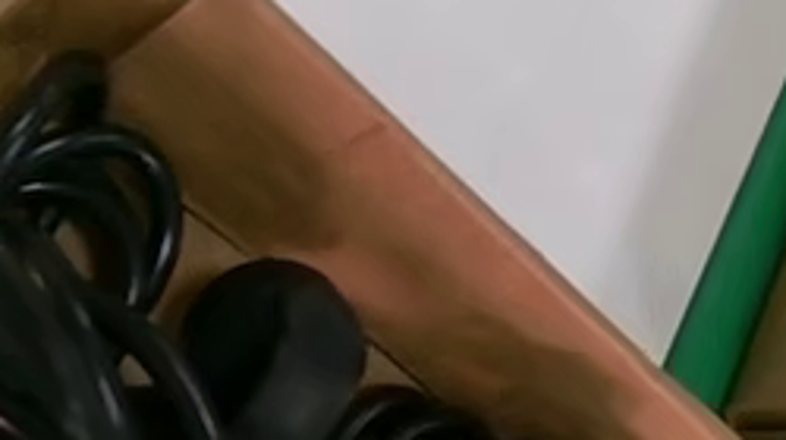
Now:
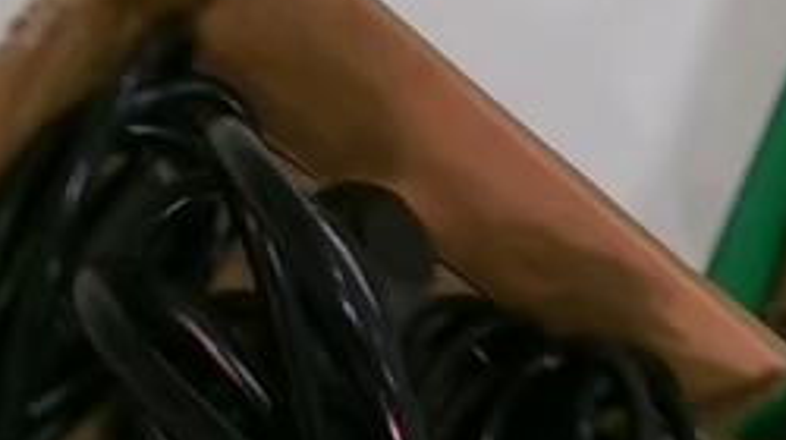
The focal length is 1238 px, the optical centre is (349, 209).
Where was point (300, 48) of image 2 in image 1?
[232, 102]
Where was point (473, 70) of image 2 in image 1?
[422, 137]
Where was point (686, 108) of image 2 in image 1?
[648, 189]
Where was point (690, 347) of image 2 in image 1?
out of view
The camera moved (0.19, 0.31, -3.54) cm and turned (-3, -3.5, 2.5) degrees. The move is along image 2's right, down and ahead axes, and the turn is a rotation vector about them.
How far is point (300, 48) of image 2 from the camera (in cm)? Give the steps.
Same point in image 1: (232, 102)
Lens distortion: small
With the camera's turn undone = (232, 102) rotated by (3, 3.5, -2.5) degrees = (302, 40)
Disparity in y = 40 - 48 = -8 px, too small to triangulate
Depth by eye ≈ 27.5 cm
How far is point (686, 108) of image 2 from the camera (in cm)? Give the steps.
Same point in image 1: (648, 189)
Lens distortion: small
With the camera's turn undone = (648, 189) rotated by (3, 3.5, -2.5) degrees = (728, 108)
Disparity in x = 728 - 686 = 42 px
Pixels from centre = 728 - 349 = 379 px
Depth = (focal length × move right - pixels from centre × move ahead) / disparity = (1238 × 0.19 - 379 × (-3.54)) / 42 = (235.22 - (-1341.66)) / 42 = 1576.88 / 42 = 37.5 cm
